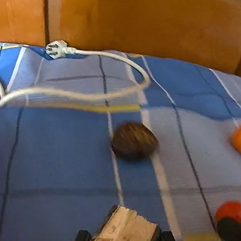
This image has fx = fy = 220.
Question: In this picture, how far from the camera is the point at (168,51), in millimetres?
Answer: 396 millimetres

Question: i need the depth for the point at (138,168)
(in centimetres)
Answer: 19.2 centimetres

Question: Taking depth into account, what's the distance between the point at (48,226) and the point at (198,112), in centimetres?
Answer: 21.6 centimetres

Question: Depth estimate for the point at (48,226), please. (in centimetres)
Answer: 13.7 centimetres

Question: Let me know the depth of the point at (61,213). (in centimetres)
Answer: 14.7 centimetres

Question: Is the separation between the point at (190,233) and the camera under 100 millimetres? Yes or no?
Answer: no

